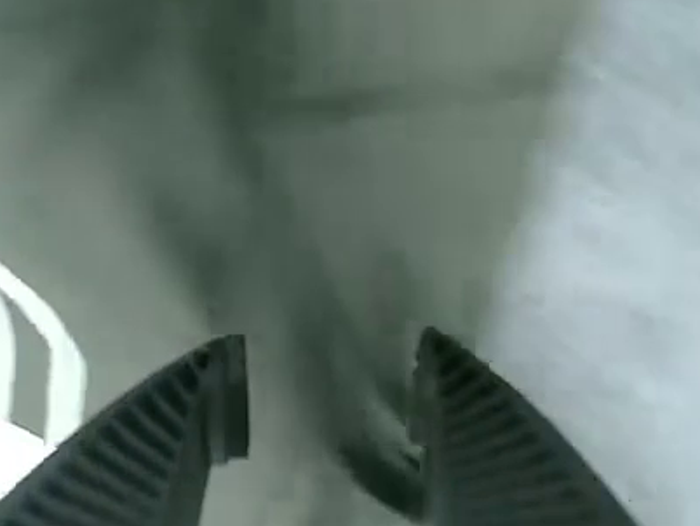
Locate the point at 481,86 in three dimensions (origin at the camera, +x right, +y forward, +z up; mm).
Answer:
(32, 194, 44)

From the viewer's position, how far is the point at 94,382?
0.221 metres

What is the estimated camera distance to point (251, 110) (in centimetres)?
19.9

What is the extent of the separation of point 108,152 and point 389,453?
0.369 ft

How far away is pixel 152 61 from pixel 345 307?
0.268 ft

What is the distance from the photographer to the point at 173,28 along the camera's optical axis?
0.194m

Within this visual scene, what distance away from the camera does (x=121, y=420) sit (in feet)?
0.353

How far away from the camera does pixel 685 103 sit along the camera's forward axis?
19.3cm

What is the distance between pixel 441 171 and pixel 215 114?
6.0 centimetres

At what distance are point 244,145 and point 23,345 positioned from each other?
0.087 meters

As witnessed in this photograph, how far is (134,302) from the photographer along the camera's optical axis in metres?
0.214

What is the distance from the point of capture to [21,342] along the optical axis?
219 millimetres

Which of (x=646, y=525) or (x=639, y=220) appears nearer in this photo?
(x=639, y=220)

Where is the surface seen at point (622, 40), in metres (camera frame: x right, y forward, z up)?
(0.064, 0.190, 0.053)

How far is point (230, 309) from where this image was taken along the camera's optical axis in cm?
21.3

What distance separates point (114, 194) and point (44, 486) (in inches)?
4.91

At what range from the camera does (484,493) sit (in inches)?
3.75

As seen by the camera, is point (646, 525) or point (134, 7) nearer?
point (134, 7)

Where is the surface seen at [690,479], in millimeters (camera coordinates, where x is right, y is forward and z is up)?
(90, 220, -57)

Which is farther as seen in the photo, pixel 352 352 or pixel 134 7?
pixel 352 352

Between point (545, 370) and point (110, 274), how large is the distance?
4.71 inches
